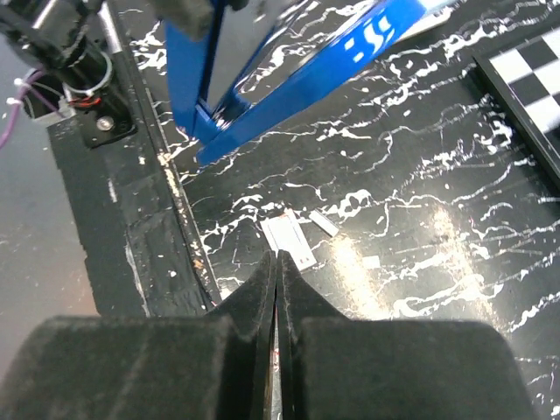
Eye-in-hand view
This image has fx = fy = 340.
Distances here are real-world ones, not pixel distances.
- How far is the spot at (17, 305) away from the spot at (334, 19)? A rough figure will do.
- around 534 mm
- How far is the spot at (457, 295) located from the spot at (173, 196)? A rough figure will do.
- around 343 mm
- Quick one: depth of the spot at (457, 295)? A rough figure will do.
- around 370 mm
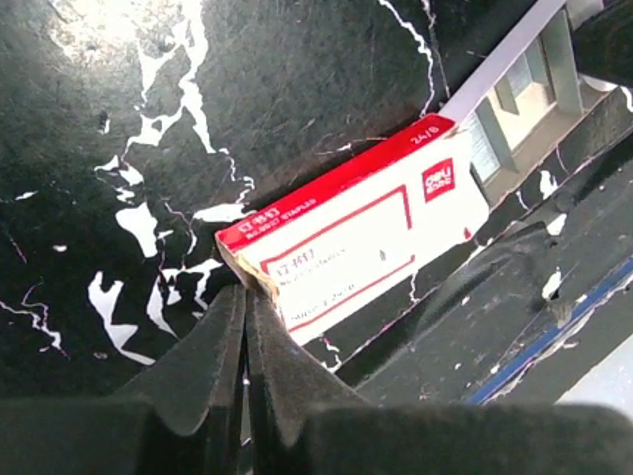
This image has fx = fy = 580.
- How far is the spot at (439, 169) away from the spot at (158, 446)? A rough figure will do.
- around 127 mm
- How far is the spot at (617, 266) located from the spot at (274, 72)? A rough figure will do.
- around 209 mm
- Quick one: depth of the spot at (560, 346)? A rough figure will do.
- around 271 mm
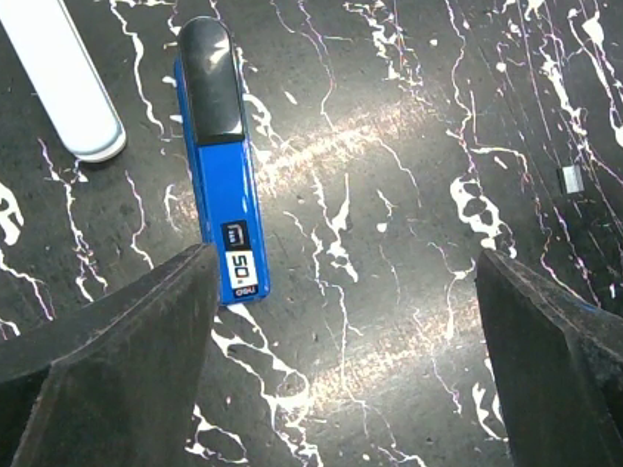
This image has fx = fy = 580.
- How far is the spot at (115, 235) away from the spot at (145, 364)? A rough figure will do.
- around 240 mm
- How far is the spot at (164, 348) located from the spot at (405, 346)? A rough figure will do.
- around 256 mm
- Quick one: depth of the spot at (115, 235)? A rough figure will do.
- around 327 mm
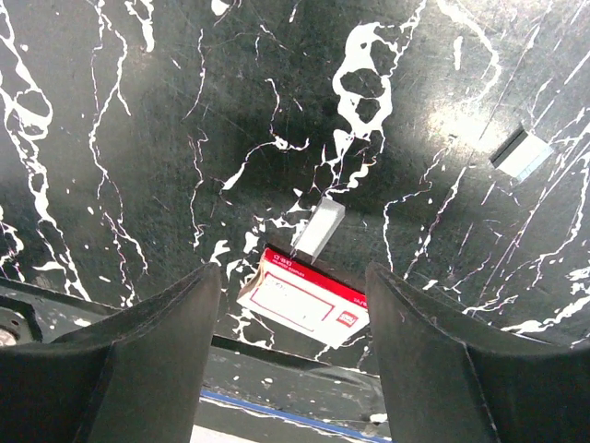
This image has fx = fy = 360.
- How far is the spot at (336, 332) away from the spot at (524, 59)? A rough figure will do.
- around 157 mm
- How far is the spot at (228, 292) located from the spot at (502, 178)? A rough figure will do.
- around 160 mm
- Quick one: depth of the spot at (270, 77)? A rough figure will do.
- around 147 mm
